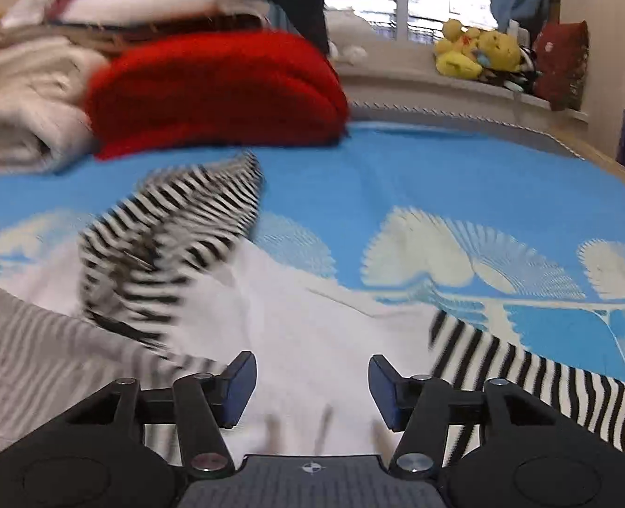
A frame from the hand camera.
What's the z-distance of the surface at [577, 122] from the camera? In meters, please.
The surface at [577, 122] sits about 0.985 m away.
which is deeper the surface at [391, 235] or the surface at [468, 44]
The surface at [468, 44].
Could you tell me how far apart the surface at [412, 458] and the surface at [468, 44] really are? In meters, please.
About 1.415 m, straight-line.
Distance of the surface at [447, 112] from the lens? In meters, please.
Somewhere near 1.062 m.
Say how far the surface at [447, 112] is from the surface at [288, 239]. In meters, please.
Estimated: 0.958 m.
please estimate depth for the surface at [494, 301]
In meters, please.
Roughly 0.289 m from the viewpoint.
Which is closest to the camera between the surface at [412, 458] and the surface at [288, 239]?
The surface at [412, 458] is the nearer one.
